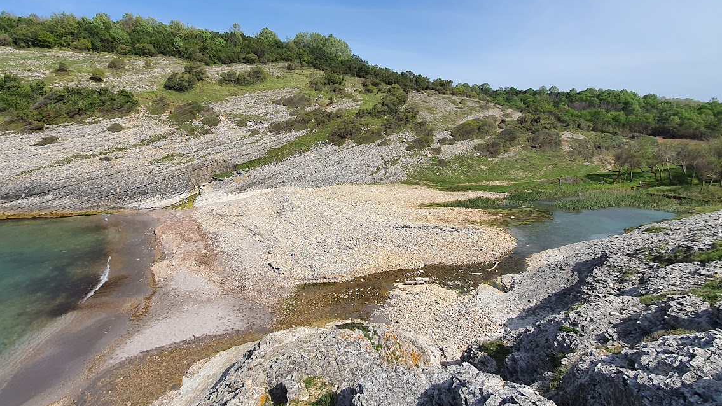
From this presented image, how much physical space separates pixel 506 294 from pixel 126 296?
20720mm

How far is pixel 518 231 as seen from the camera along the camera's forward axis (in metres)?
31.1

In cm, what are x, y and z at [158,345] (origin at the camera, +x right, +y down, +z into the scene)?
(-902, 625, 1480)

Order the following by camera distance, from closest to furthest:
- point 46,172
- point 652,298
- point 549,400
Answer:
point 549,400 → point 652,298 → point 46,172

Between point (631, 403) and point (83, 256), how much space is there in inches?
1164

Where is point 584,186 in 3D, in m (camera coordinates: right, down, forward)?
(28.70, -2.40, 49.07)

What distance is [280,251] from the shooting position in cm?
2381

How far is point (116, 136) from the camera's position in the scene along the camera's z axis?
43.0 metres

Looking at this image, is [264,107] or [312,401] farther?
[264,107]

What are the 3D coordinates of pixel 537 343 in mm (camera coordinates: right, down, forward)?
(5590, 4512, 12259)

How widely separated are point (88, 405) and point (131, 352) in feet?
8.94

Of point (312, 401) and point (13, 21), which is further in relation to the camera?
point (13, 21)

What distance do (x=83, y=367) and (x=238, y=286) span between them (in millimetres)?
7844

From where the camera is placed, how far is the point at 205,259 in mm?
23091

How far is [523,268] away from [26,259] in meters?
33.4

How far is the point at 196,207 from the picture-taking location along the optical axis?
35.7 meters

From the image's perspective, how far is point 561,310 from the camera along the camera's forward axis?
16303 millimetres

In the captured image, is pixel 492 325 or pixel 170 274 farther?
pixel 170 274

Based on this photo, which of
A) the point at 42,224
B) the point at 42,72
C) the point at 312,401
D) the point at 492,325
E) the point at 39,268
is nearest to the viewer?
the point at 312,401

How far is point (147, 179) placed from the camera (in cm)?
3890

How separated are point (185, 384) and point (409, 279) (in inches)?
511

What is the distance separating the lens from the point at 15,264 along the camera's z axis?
69.3 feet

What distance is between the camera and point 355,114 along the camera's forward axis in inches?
2528
